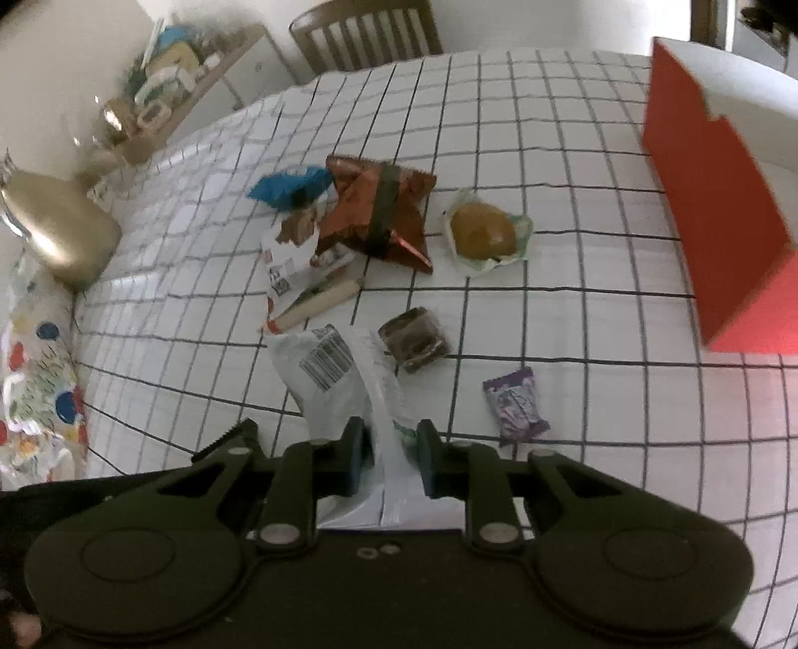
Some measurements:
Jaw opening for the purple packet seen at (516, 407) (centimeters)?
2.6

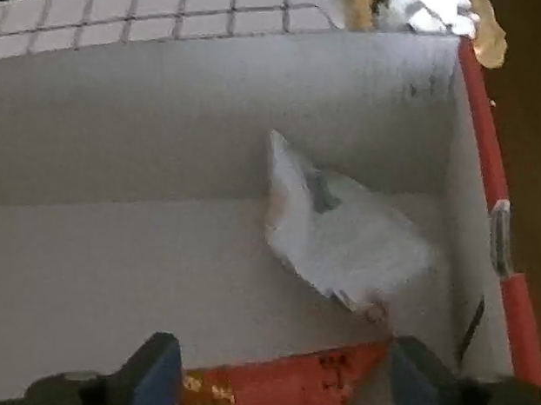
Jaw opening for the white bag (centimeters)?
8.0

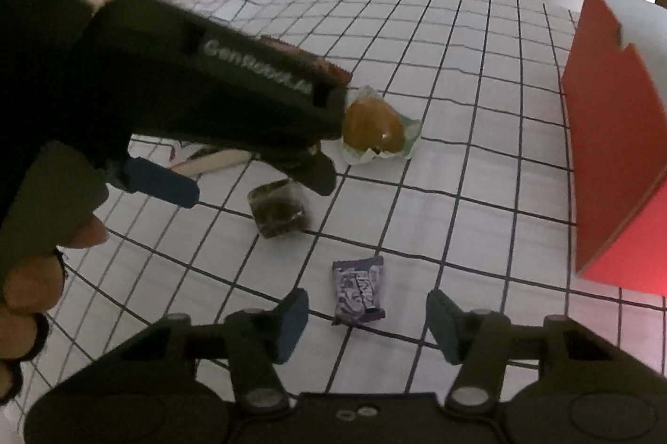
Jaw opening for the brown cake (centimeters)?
3.3

